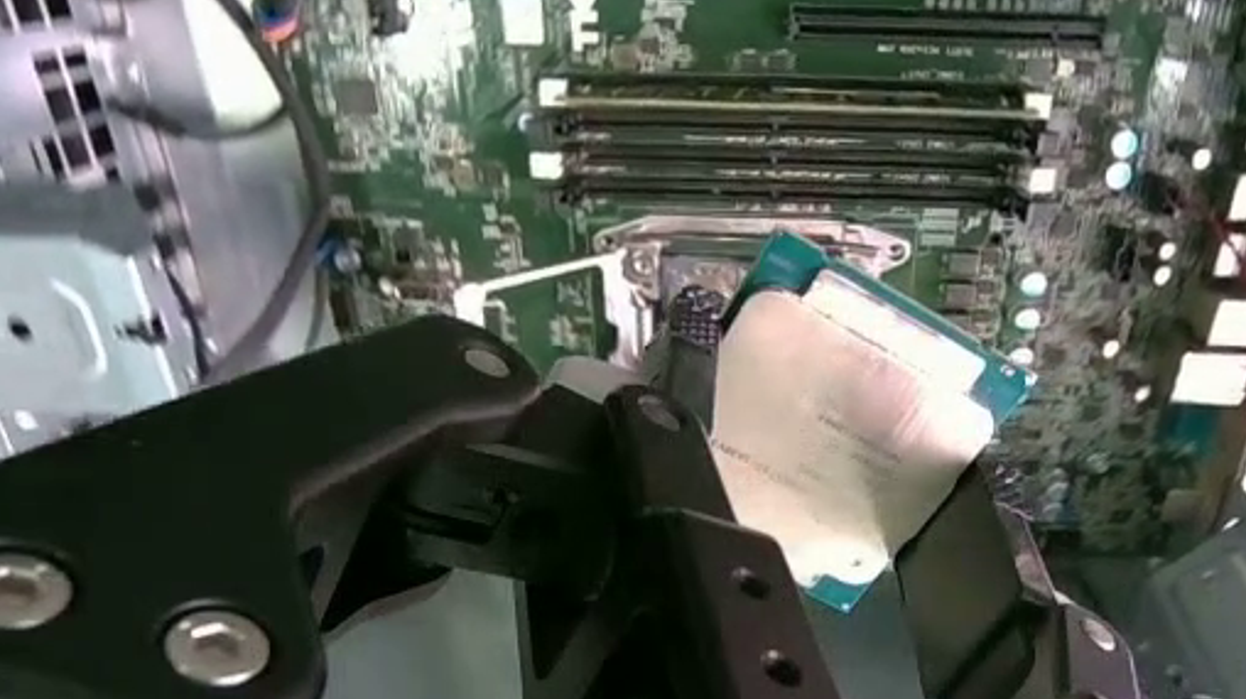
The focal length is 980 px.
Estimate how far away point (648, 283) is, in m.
0.320
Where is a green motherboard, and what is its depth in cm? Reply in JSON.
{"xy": [545, 87], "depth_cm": 27.5}
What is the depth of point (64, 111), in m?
0.288
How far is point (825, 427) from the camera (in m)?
0.146
